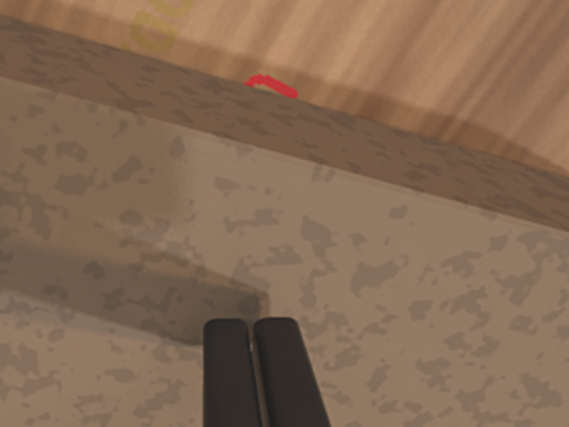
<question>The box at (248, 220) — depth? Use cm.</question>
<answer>10.3 cm.</answer>
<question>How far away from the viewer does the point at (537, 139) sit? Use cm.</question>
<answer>14.2 cm.</answer>
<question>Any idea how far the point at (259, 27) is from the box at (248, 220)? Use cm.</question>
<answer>3.9 cm.</answer>
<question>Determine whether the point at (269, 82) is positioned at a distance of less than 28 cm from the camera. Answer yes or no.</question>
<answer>Yes.</answer>
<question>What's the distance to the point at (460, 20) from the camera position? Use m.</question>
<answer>0.129 m.</answer>
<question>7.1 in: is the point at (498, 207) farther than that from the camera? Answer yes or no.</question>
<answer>No.</answer>
